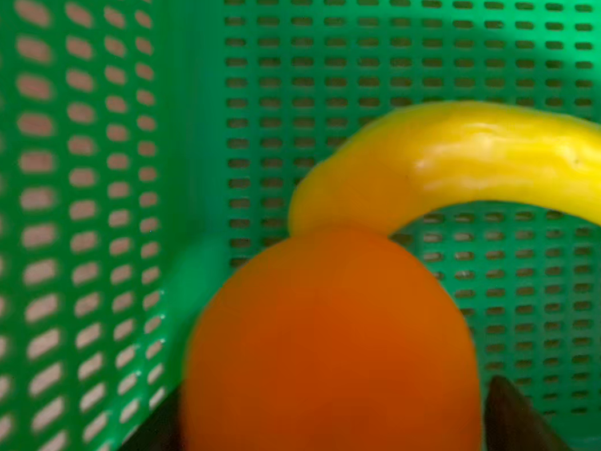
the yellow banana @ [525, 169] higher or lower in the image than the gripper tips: Higher
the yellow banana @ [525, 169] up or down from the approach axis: Up
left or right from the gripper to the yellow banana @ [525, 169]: Right
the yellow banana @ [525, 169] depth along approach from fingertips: 3.6 cm
